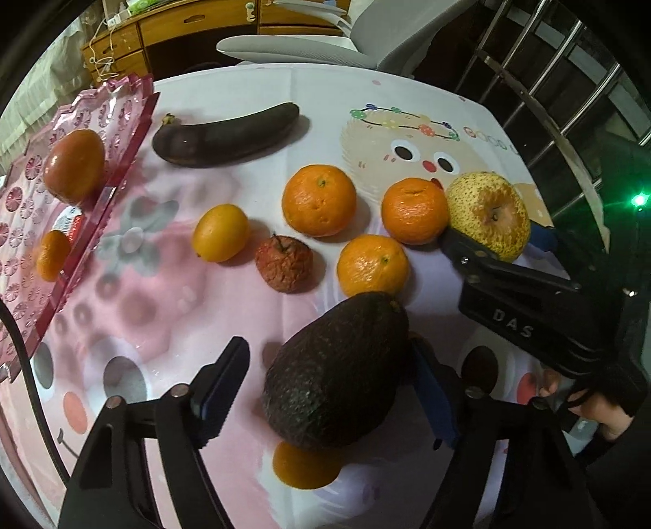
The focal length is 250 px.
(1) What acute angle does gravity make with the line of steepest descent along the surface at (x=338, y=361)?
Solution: ~75 degrees
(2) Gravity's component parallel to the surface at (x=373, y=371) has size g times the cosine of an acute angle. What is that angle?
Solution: ~74 degrees
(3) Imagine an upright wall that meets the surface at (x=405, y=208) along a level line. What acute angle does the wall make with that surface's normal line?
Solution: ~37 degrees
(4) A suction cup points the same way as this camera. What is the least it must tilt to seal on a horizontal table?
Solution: ~22 degrees
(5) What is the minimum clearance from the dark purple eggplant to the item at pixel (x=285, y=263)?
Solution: ~83mm
